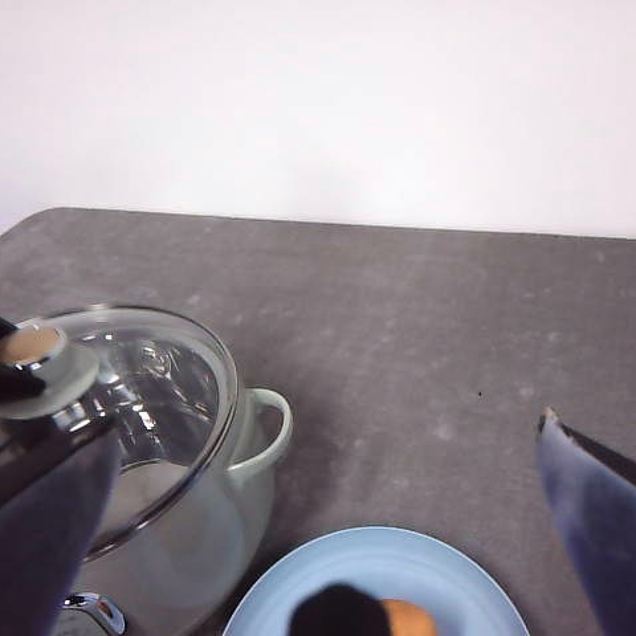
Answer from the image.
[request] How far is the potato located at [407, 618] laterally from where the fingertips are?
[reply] right by 4.6 cm
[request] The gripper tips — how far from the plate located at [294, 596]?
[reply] 33.2 cm
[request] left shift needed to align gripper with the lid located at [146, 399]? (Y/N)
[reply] Y
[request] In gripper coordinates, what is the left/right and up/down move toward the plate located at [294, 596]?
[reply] left by 2.4 cm; down by 26.1 cm
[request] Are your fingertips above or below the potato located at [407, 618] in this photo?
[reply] above
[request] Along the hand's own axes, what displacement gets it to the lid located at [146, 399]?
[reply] left by 15.3 cm; down by 17.5 cm; forward by 32.9 cm
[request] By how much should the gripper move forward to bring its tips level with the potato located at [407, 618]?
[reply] 15.0 cm
